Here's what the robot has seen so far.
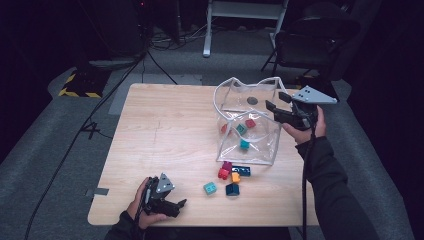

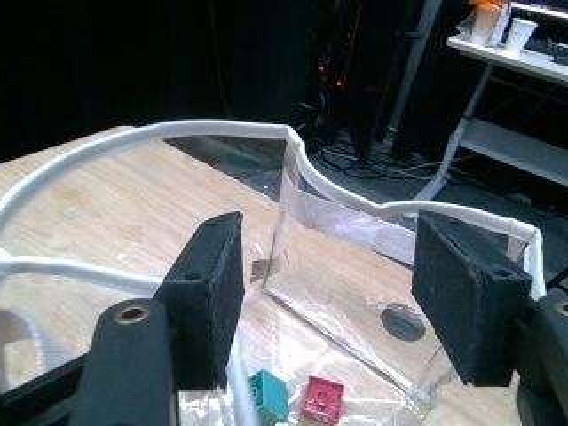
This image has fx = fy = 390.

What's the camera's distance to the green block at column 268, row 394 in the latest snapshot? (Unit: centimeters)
30.1 cm.
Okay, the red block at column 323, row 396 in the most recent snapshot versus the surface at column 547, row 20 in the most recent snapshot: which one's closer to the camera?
The red block at column 323, row 396 in the most recent snapshot.
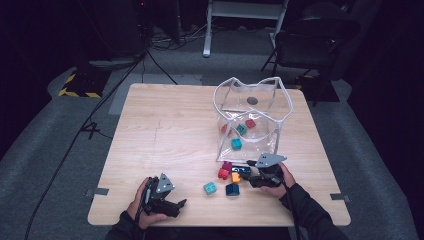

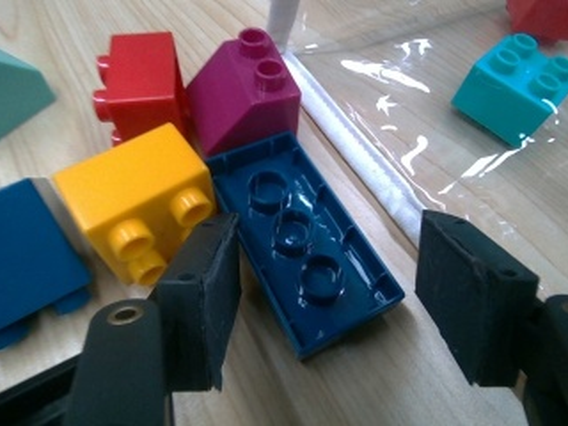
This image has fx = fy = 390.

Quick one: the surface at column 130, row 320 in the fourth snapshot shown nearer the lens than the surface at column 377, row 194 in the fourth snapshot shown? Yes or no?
Yes.
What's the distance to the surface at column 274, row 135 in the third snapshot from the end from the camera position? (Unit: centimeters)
26.1 cm.
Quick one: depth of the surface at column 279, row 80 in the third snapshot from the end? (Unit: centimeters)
150.7 cm.
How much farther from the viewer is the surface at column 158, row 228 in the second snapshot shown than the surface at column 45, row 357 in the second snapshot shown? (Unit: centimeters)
31.0 cm.
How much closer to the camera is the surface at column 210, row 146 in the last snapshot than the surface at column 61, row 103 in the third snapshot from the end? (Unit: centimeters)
121.5 cm.
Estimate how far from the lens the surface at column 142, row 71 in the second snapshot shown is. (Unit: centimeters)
153.6 cm.
